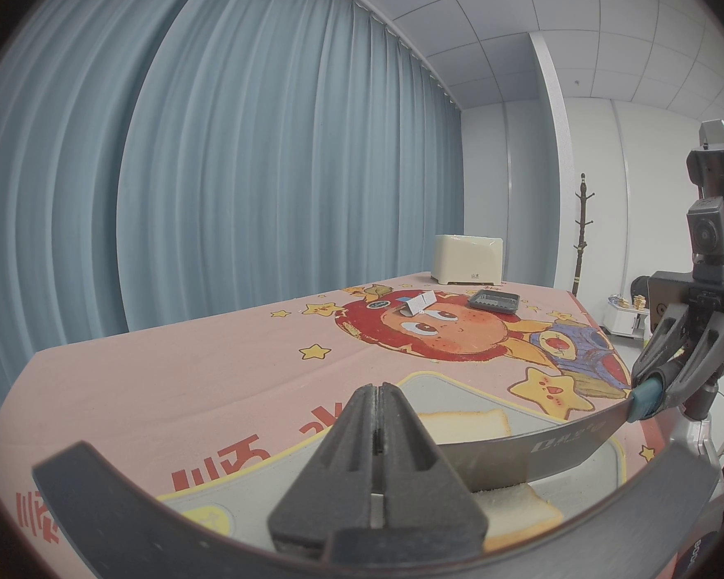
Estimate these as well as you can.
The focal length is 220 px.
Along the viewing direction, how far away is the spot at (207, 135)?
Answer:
Approximately 62.9 cm.
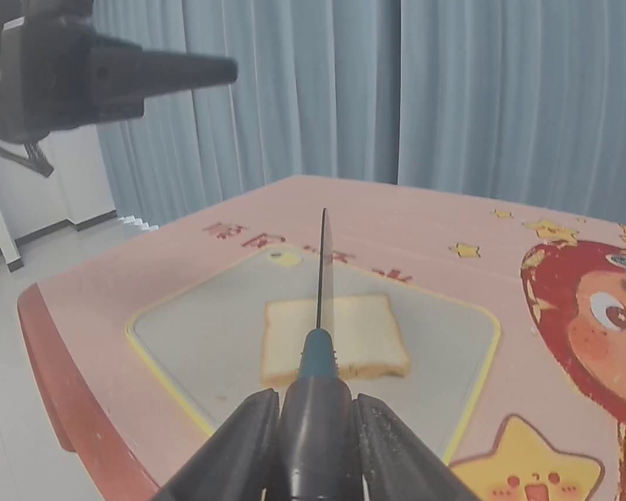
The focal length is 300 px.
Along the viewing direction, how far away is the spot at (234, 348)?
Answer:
Approximately 21.0 cm.
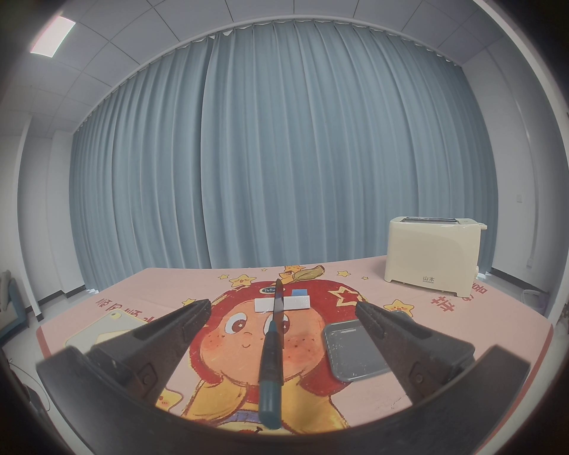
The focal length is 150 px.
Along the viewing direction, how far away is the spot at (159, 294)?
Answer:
Approximately 35.9 cm.
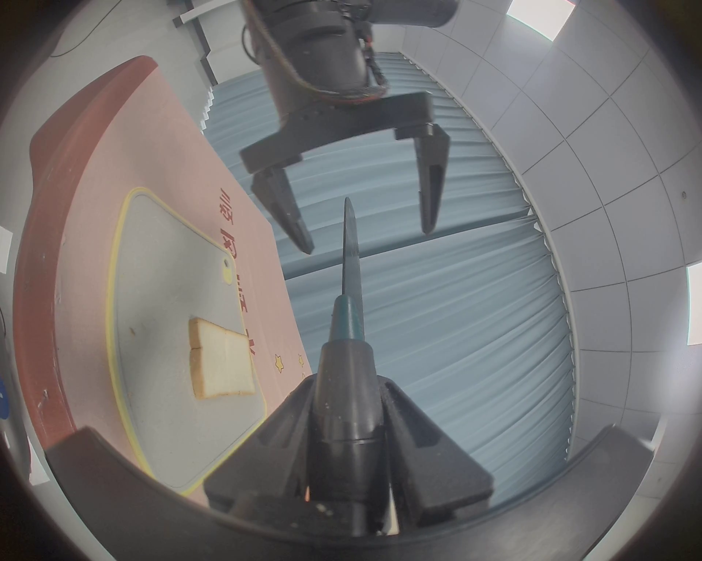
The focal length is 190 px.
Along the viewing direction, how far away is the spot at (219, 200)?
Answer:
Approximately 27.7 cm.
